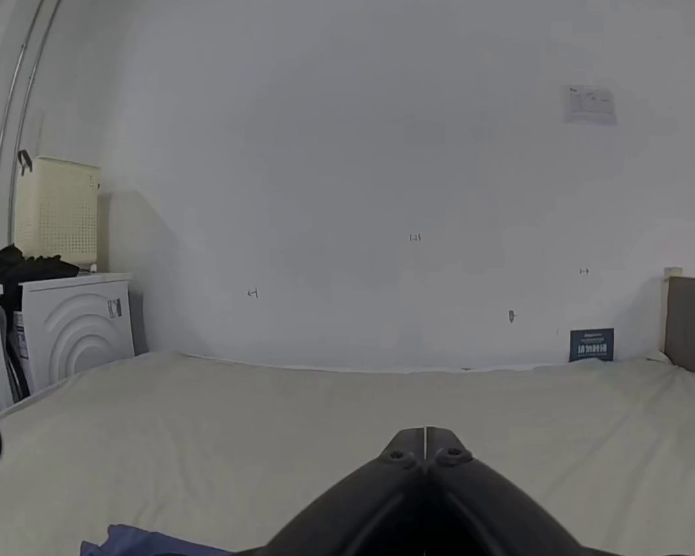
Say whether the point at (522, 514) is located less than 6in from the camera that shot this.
yes
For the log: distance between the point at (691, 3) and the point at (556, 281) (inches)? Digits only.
61.3
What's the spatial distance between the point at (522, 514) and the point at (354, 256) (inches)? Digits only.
51.3
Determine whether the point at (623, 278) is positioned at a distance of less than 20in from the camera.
no
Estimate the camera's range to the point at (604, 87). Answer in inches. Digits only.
41.9
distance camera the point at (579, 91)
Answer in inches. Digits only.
43.1
